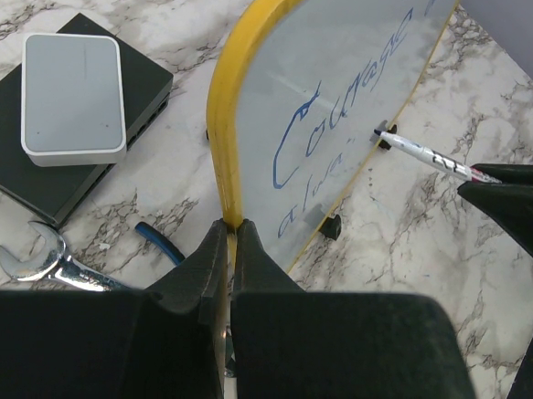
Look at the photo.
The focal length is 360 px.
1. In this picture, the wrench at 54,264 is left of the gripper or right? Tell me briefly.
The wrench at 54,264? left.
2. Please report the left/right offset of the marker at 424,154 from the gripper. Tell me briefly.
Should be 0.123 m right.
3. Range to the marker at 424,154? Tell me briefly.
0.239 m from the camera.
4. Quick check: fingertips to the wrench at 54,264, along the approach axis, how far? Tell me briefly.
Around 0.054 m forward.
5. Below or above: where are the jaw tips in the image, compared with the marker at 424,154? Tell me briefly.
The jaw tips appear below the marker at 424,154 in the image.
